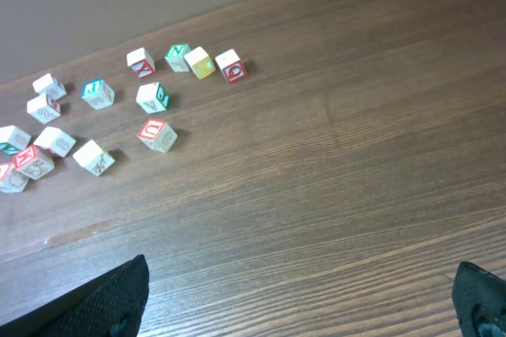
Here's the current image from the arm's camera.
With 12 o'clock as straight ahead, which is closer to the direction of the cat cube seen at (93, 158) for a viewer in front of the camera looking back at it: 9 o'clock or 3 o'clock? 3 o'clock
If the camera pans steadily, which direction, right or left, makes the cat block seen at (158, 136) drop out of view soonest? right
